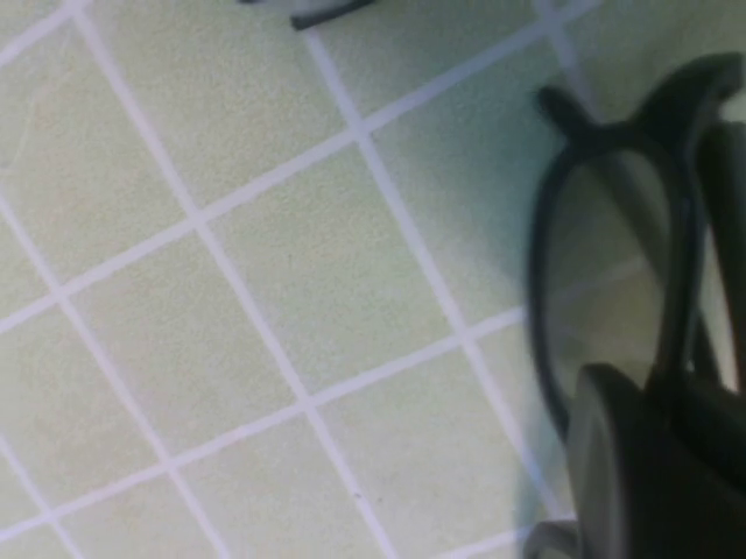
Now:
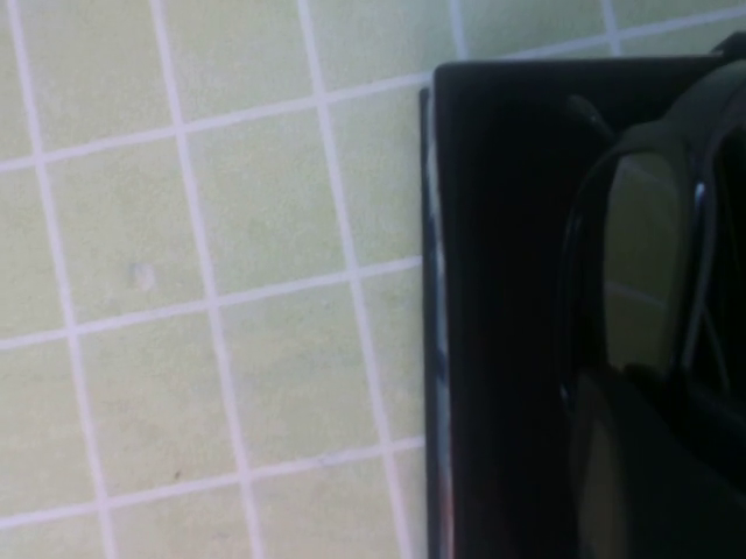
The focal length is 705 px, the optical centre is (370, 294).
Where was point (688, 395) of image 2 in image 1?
on the gripper
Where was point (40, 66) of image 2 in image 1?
out of view
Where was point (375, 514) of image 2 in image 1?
out of view
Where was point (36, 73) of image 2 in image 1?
out of view
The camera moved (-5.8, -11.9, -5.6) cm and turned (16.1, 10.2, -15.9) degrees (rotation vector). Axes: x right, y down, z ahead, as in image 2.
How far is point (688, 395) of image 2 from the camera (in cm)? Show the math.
In image 1: it moves with the camera, so can't triangulate
Estimated depth: about 10.4 cm
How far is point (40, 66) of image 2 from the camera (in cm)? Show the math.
In image 1: out of view, so can't triangulate
Estimated depth: about 21.0 cm
